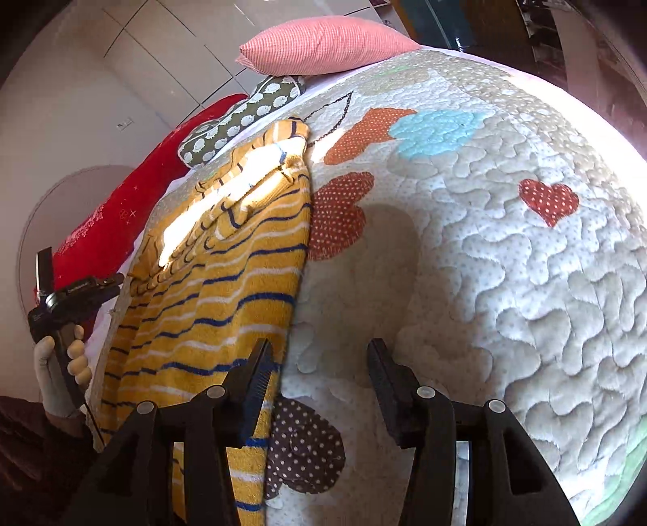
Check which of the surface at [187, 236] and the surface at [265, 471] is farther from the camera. The surface at [187, 236] is the farther one.
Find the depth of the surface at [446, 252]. Its depth is about 12.2 centimetres.
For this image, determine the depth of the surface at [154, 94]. Estimated at 145.9 centimetres.
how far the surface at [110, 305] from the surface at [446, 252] approx 75.5 centimetres
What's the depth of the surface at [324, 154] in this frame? Somewhere near 25.4 centimetres.
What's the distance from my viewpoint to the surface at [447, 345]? Approximately 10.0 centimetres.
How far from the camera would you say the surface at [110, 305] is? It's roughly 50.6 centimetres from the lens.
